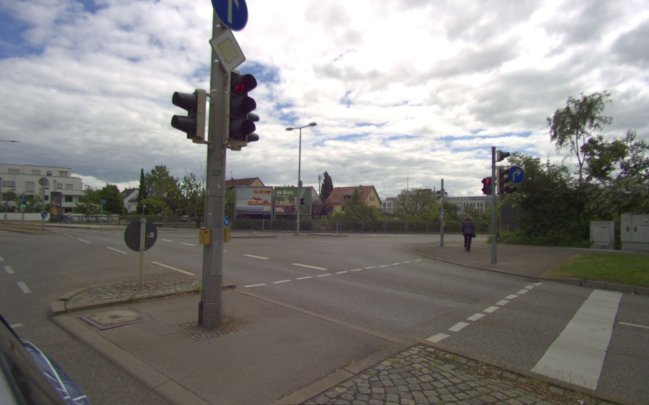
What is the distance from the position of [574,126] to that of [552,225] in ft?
14.5

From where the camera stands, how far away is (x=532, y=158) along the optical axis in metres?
15.1

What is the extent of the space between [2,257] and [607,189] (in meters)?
21.5

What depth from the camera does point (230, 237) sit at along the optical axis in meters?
19.9

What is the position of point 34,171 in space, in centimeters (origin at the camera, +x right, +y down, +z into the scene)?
(-6614, -678, 7818)

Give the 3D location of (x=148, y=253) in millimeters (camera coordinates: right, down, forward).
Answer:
(-5718, 1703, 11309)

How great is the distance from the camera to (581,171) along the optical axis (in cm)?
1488

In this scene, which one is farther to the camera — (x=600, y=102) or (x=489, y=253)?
(x=600, y=102)

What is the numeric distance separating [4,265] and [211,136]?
8088 millimetres

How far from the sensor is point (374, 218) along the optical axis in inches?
1446

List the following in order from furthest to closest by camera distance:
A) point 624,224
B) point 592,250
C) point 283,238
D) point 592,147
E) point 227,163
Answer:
1. point 283,238
2. point 592,147
3. point 624,224
4. point 592,250
5. point 227,163

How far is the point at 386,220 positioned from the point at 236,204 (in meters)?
15.8

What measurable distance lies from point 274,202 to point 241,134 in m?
30.6

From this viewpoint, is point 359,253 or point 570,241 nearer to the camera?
point 359,253

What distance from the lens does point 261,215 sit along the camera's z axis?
3678 centimetres

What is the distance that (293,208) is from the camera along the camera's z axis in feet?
115

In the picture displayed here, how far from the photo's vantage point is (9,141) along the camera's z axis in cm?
3346

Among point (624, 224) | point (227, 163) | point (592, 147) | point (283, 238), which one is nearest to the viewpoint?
point (227, 163)

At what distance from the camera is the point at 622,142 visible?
14.4 metres

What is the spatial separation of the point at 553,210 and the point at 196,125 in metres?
16.9

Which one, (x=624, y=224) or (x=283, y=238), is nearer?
(x=624, y=224)

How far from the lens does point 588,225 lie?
14.5 m

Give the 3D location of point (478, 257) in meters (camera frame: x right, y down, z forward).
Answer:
(5.33, 1.81, 11.29)
